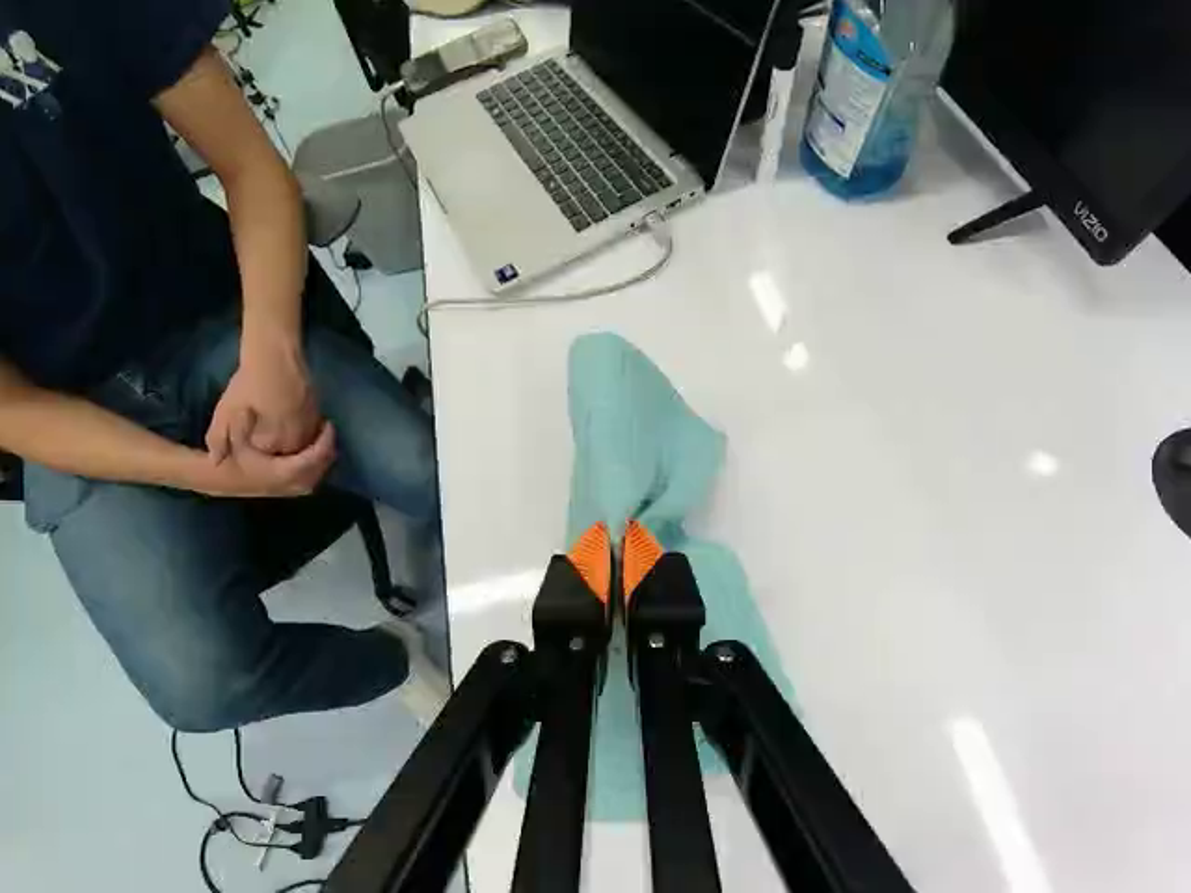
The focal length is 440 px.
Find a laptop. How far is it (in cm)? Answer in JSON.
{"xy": [568, 157], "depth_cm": 44.2}
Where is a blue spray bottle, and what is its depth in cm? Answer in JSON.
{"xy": [873, 103], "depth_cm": 32.1}
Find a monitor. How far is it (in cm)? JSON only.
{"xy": [1098, 112], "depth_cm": 26.1}
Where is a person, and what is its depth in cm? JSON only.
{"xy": [188, 467], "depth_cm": 48.3}
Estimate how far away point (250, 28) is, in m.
2.530
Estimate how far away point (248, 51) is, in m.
2.424
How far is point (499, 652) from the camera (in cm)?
12.4
